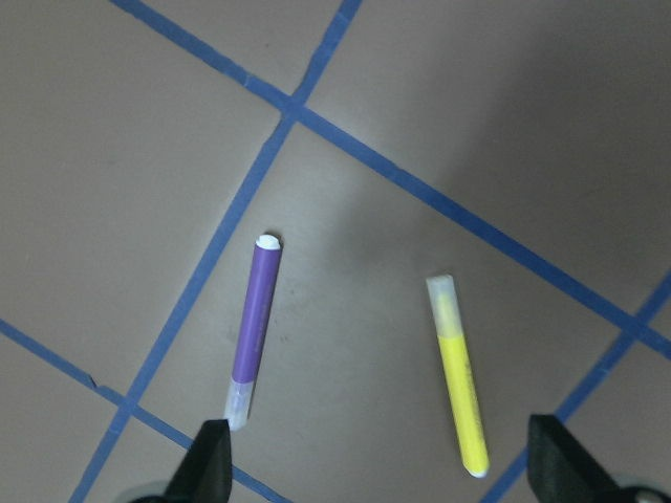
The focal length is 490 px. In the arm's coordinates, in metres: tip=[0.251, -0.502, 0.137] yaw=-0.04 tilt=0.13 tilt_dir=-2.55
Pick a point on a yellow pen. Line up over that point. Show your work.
Yellow pen: pixel (441, 285)
Where the gripper would land: (383, 299)
Offset right in the picture ≈ 0.036 m
Offset up in the picture ≈ 0.011 m
Picture right, in the arm's axes = (cos(yaw), sin(yaw)) = (cos(-0.04), sin(-0.04)) = (0.999, -0.040)
Picture up, in the arm's axes = (-sin(yaw), cos(yaw)) = (0.040, 0.999)
Move = offset right × picture right + offset up × picture up = 0.036 × (0.999, -0.040) + 0.011 × (0.040, 0.999) = (0.036, 0.010) m
Goal = tip + move = (0.251, -0.502) + (0.036, 0.010) = (0.287, -0.492) m
Length of the move = √(0.036² + 0.010²) = 0.037 m
Lined up before moving (within 0.02 m)? 0.037 ≥ 0.02, so no
